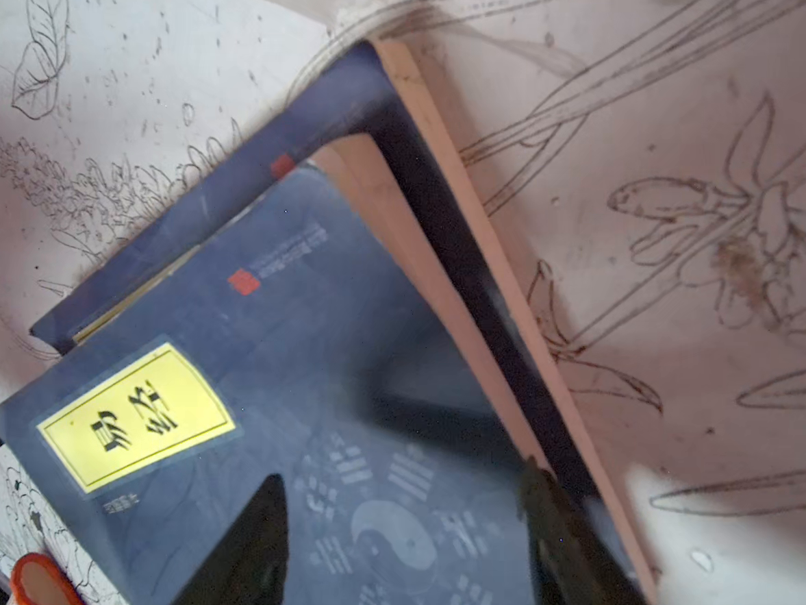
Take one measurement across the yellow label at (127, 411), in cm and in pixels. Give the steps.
Actual span ≈ 2.9 cm
Edges: (107, 379), (158, 460)
Span in pixels = sqrt((158 - 107)^2 + (460 - 379)^2) = 96 px
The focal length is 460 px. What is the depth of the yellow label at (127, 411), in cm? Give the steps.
Depth = focal length * actual span / span in pixels = 460 * 2.9 / 96 = 13.9 cm
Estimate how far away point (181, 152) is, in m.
0.152
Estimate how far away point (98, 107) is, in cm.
16.9
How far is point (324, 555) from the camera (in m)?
0.128
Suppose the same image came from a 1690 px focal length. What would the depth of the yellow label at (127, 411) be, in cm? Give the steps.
Depth = focal length * actual span / span in pixels = 1690 * 2.9 / 96 = 51.1 cm
